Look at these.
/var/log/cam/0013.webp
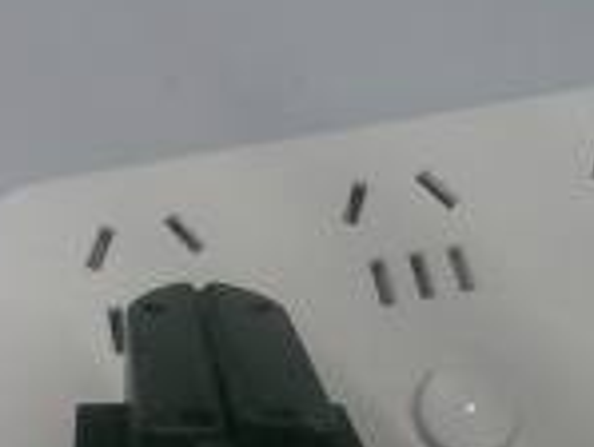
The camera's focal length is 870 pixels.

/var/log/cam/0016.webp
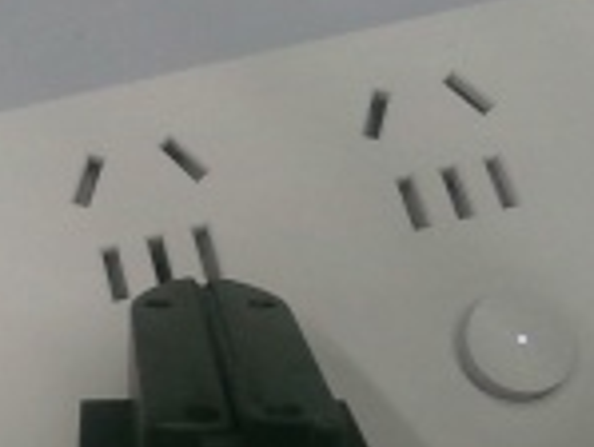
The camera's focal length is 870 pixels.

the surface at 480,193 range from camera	12.6 cm.
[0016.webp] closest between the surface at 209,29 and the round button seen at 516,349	The round button seen at 516,349.
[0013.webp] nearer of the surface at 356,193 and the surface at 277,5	The surface at 356,193.
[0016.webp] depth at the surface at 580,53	13.7 cm.
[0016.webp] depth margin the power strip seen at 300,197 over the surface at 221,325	3.4 cm.
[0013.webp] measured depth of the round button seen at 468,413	13.1 cm.
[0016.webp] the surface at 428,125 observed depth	12.9 cm.
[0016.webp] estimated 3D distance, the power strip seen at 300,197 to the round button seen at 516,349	3.3 cm.
